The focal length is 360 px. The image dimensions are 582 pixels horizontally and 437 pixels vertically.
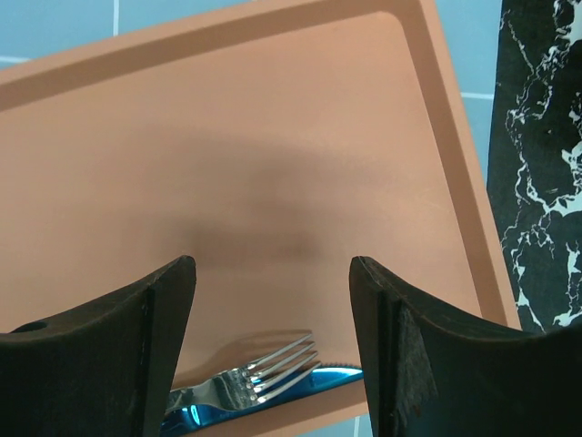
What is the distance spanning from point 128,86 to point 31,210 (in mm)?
96

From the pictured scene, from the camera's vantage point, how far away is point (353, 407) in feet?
0.70

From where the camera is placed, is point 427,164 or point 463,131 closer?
point 463,131

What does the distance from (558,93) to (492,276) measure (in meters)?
0.13

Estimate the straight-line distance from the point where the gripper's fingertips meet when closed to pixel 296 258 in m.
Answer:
0.08

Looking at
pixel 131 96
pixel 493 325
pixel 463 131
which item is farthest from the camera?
pixel 131 96

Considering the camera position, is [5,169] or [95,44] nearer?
[95,44]

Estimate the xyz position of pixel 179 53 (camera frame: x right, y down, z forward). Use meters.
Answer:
(-0.064, -0.097, 0.204)

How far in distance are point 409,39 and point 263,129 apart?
0.10 meters

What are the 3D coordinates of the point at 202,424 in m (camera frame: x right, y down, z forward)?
(-0.053, 0.120, 0.211)

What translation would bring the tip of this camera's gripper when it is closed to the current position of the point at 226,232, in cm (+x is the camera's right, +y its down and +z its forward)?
(-3.2, -1.0, 7.4)

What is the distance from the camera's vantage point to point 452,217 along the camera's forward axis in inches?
8.70

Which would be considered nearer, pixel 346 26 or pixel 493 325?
pixel 493 325

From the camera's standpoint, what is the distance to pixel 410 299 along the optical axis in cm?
9.3

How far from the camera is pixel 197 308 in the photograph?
0.739ft

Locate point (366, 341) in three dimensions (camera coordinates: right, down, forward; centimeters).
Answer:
(2.5, 4.1, 12.2)

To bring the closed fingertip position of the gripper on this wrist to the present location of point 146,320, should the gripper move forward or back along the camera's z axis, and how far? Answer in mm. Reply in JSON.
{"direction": "back", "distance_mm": 55}

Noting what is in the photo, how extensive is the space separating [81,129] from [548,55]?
0.30 metres

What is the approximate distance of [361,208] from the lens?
0.742 ft

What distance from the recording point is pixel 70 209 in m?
0.22

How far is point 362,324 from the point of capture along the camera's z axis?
12.6 cm

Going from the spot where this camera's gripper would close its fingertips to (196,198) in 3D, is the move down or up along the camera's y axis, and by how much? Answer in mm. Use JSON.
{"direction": "up", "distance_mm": 31}

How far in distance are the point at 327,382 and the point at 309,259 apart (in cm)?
7.7

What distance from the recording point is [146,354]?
0.10m

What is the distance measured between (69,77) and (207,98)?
77 millimetres

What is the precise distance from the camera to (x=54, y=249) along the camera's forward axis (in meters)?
0.22

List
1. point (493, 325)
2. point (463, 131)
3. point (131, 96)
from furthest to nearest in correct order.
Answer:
point (131, 96)
point (463, 131)
point (493, 325)
